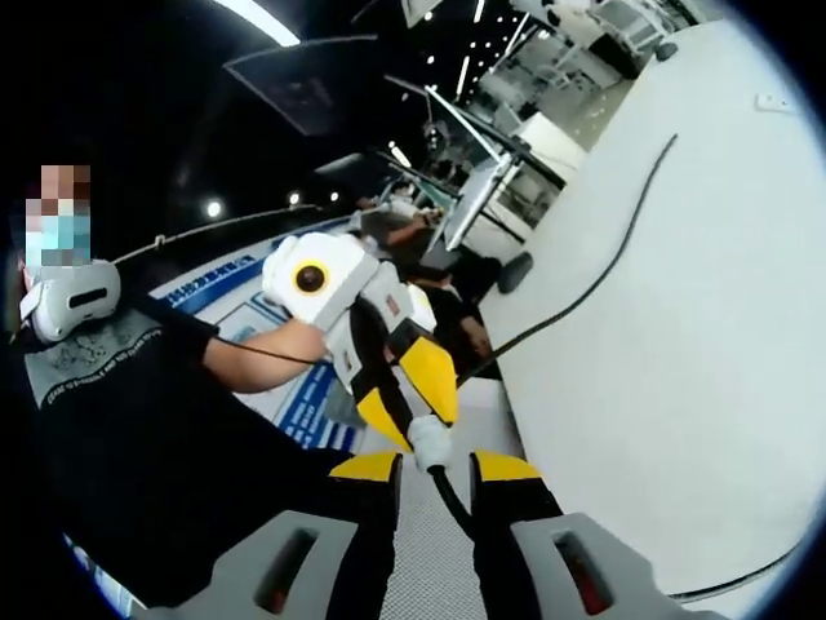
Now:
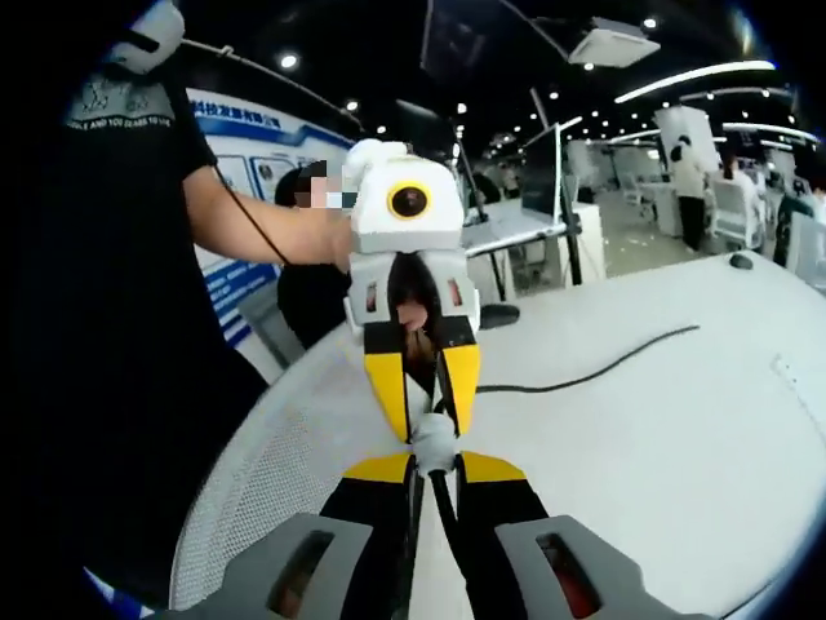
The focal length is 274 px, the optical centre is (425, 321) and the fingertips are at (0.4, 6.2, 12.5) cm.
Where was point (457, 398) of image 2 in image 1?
[429, 396]
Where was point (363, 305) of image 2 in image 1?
[344, 369]
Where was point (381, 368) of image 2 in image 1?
[368, 408]
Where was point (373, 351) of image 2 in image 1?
[360, 399]
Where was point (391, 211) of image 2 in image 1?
[307, 294]
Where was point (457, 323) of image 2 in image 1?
[401, 330]
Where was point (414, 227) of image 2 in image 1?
[334, 288]
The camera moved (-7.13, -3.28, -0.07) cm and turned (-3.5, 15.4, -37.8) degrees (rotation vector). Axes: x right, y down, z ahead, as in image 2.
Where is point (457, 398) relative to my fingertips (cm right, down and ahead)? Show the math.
In image 1: (429, 396)
Lens distortion: small
With the camera's turn undone = (429, 396) rotated by (3.5, -15.4, 37.8) degrees = (315, 345)
Disparity in x = 315 - 457 = -142 px
Pixels from centre = 315 - 425 = -110 px
Depth = (focal length · move right - pixels from centre · move ahead) / disparity = (274 · (-7.13) - (-110) · (-0.07)) / (-142) = (-1953.62 - 7.7) / (-142) = -1961.32 / (-142) = 13.8 cm
Right of the camera ≈ 1.7 cm
Down from the camera ≈ 4.0 cm
Offset = (right, down, depth) - fingertips = (1.7, 4.0, 13.8) - (0.4, 6.2, 12.5) = (1.3, -2.2, 1.3) cm
Between the fingers? no
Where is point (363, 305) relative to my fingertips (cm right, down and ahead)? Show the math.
In image 1: (344, 369)
Lens distortion: small
With the camera's turn undone = (344, 369) rotated by (3.5, -15.4, 37.8) degrees = (251, 265)
Disparity in x = 251 - 363 = -112 px
Pixels from centre = 251 - 425 = -174 px
Depth = (focal length · move right - pixels from centre · move ahead) / disparity = (274 · (-7.13) - (-174) · (-0.07)) / (-112) = (-1953.62 - 12.18) / (-112) = -1965.8 / (-112) = 17.6 cm
Right of the camera = (x - centre x) · depth / focal length = (363 - 425) · 17.6 / 274 = -4.0 cm
Down from the camera = (y - centre y) · depth / focal length = (305 - 321) · 17.6 / 274 = -1.0 cm
Offset = (right, down, depth) - fingertips = (-4.0, -1.0, 17.6) - (0.4, 6.2, 12.5) = (-4.4, -7.2, 5.1) cm
Between the fingers? no
